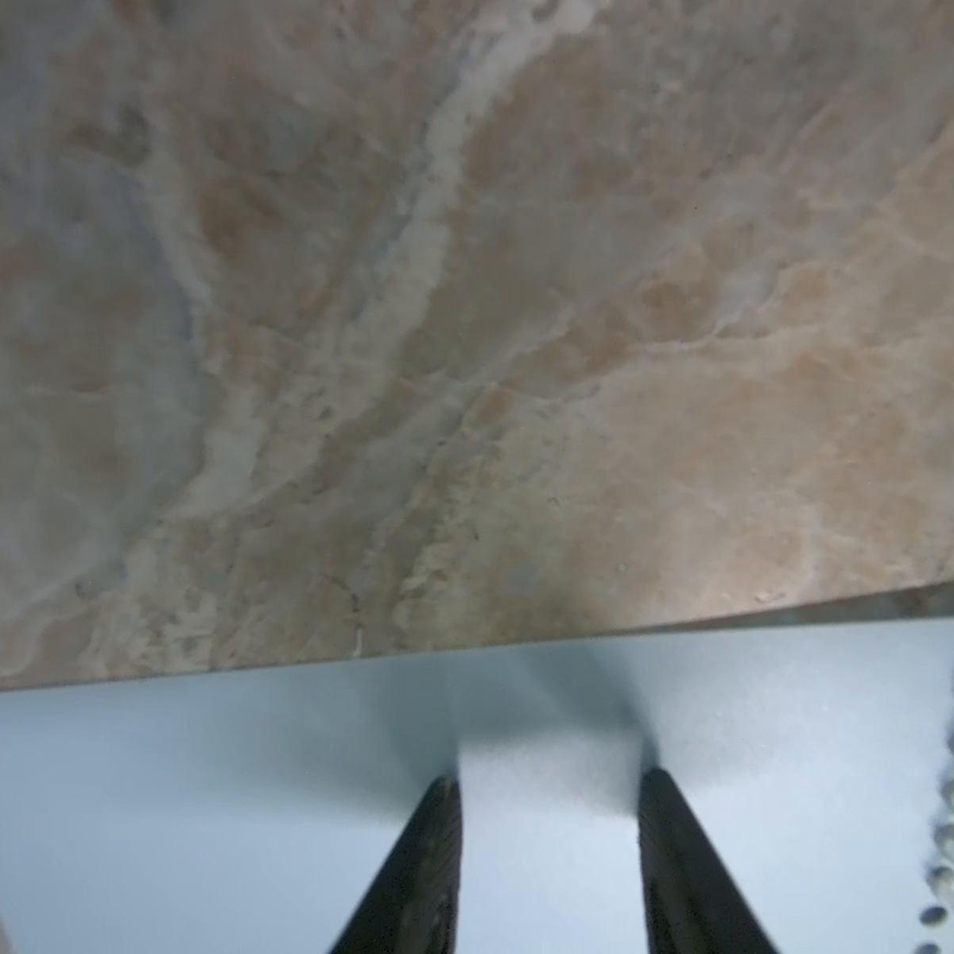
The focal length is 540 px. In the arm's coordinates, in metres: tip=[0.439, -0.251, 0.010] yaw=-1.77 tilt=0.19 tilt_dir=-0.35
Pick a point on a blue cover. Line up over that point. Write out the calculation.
Blue cover: pixel (209, 785)
Spot straight below the gripper: (551, 786)
Gap right in the image ≈ -0.060 m
Gap up in the image ≈ 0.001 m
Image right, in the arm's axes = (cos(yaw), sin(yaw)) = (cos(-1.77), sin(-1.77)) = (-0.198, -0.980)
Image up, in the arm's axes = (-sin(yaw), cos(yaw)) = (0.980, -0.198)
Move = gap right * image right + gap up * image up = -0.060 * (-0.198, -0.980) + 0.001 * (0.980, -0.198) = (0.013, 0.059) m
Goal = tip + move = (0.439, -0.251) + (0.013, 0.059) = (0.452, -0.192) m
Distance to move = sqrt(0.013^2 + 0.059^2) = 0.060 m
Lined up before moving (within 0.02 m)? 0.060 >= 0.02, so no
